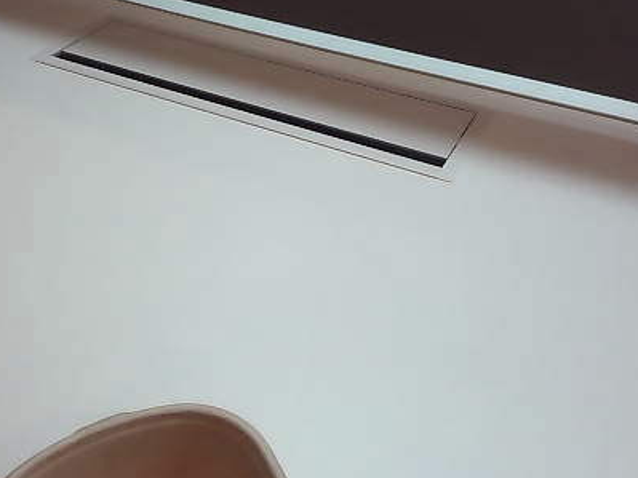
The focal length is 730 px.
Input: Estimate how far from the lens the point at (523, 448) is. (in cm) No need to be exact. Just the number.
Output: 36
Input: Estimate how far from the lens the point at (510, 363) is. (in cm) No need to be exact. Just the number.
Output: 40
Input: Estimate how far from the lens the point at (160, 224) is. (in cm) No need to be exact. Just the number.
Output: 48
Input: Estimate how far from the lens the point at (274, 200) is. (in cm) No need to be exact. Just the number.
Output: 50
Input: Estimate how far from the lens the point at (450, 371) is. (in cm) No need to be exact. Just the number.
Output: 39
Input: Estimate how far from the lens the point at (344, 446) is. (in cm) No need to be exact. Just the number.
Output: 35
